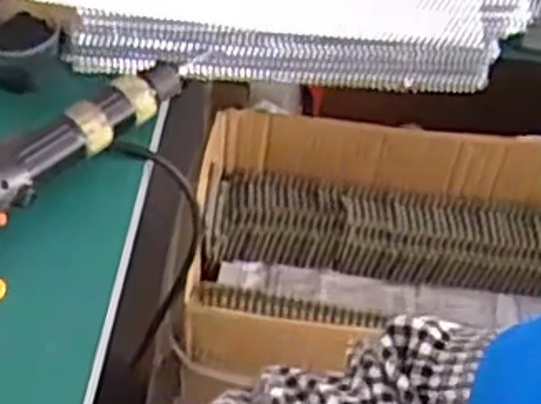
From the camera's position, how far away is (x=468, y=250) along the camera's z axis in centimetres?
88.3

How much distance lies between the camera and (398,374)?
1.331 ft

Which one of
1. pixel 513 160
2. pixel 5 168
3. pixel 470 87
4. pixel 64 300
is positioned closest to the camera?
pixel 5 168

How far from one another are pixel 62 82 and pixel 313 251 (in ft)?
1.001

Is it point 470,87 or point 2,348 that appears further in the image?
point 470,87

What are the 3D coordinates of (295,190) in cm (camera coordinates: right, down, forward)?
(2.5, -1.1, 91.7)

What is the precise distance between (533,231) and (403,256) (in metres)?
0.125

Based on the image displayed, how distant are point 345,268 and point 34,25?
37.4cm

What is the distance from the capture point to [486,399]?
0.372m

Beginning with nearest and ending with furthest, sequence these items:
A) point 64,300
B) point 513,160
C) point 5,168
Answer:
point 5,168 → point 64,300 → point 513,160

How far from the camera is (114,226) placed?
0.683 m

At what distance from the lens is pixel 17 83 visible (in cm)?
70.6

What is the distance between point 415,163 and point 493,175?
0.246 ft

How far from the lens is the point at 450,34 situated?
0.717 m

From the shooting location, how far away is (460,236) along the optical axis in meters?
0.886

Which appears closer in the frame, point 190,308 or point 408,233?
point 190,308

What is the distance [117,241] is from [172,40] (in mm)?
160

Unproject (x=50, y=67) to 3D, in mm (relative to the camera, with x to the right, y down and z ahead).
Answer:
(-169, -104, 708)

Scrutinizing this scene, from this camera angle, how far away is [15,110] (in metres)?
0.714

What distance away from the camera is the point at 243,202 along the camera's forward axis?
0.893 metres

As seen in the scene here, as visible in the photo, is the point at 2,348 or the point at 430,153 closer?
the point at 2,348

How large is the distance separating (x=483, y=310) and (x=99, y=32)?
0.461m

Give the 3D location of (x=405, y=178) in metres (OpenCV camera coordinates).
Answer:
(0.132, -0.023, 0.914)
